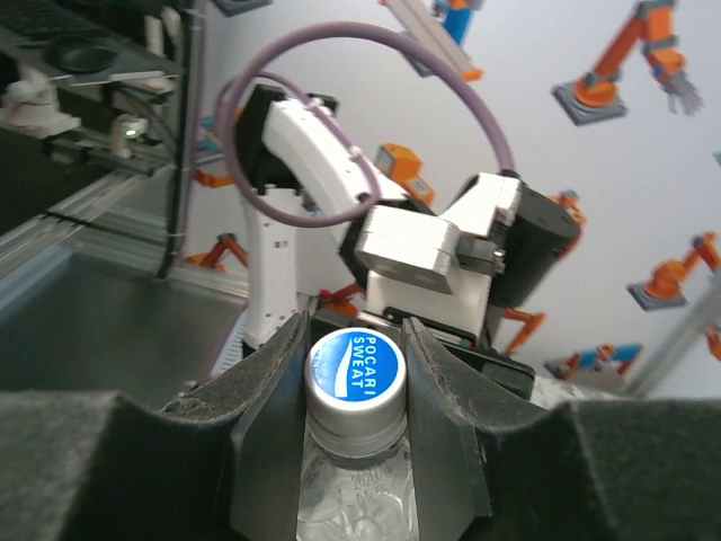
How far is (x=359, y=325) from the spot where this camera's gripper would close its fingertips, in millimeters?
82

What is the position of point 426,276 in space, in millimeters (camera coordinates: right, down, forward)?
(27, 3, 190)

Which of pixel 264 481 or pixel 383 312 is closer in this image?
pixel 264 481

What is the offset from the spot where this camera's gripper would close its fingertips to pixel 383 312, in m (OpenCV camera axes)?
(0.012, 0.004, 0.080)

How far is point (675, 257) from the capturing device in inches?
32.14

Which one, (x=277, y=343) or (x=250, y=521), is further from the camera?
(x=277, y=343)

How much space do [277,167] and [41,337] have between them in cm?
46.4

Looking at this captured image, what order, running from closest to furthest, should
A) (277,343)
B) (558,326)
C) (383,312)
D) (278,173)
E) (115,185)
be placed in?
(277,343), (383,312), (278,173), (558,326), (115,185)

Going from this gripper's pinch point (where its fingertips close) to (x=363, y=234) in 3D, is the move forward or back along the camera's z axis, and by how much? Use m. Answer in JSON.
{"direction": "forward", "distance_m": 0.044}

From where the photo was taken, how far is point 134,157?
1.19 metres

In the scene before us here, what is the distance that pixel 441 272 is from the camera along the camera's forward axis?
179 millimetres

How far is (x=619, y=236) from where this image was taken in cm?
80.2

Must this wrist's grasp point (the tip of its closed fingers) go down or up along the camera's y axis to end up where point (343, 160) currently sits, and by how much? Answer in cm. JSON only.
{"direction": "up", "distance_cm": 11.4}

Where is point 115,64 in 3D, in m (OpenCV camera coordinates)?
(-0.353, -0.291, 0.627)

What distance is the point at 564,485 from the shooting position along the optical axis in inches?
1.50

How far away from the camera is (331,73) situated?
2.295 feet

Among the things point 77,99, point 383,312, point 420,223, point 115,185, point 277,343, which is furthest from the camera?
point 77,99

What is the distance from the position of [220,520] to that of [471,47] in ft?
2.40

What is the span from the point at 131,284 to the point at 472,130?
0.66 metres

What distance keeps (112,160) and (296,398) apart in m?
1.25

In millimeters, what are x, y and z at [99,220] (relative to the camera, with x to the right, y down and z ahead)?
(-561, -103, 937)

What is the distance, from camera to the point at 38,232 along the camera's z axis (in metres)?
0.85

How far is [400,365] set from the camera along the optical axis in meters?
0.12

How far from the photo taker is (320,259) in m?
0.88

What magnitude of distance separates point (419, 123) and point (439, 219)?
0.59 meters

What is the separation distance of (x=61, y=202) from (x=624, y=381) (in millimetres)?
1302

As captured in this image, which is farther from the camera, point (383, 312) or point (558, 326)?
point (558, 326)
